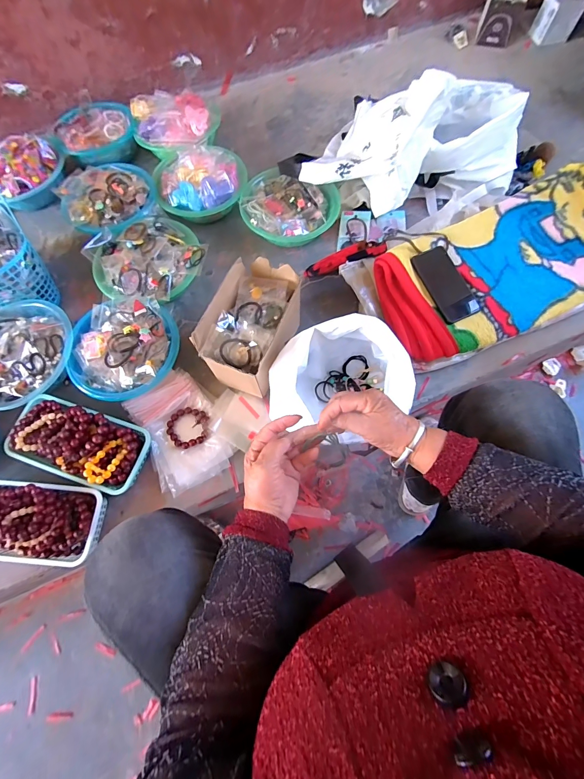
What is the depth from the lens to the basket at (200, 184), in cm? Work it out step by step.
Edges: (154, 179), (248, 179)
Real size parallel to the image plane ≈ 24.0 cm
Apparent size = 248 - 154 = 94 px
Focal length ≈ 330 px
Distance from the camera = focal length · real size / apparent size = 330 · 24.0 / 94 = 84.3 cm
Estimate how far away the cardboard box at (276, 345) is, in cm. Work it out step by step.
Edges: (288, 264), (228, 388)
Real size parallel to the image plane ≈ 27.0 cm
Apparent size = √((288 - 228)² + (388 - 264)²) = 138 px
Distance from the camera = focal length · real size / apparent size = 330 · 27.0 / 138 = 64.6 cm
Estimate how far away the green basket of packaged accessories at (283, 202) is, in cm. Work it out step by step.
Edges: (238, 207), (340, 207)
Real size parallel to the image plane ≈ 25.5 cm
Apparent size = 340 - 238 = 102 px
Distance from the camera = focal length · real size / apparent size = 330 · 25.5 / 102 = 82.5 cm
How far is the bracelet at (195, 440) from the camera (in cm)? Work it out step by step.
Edges: (166, 428), (208, 428)
Real size parallel to the image plane ≈ 8.6 cm
Apparent size = 208 - 166 = 42 px
Distance from the camera = focal length · real size / apparent size = 330 · 8.6 / 42 = 67.6 cm
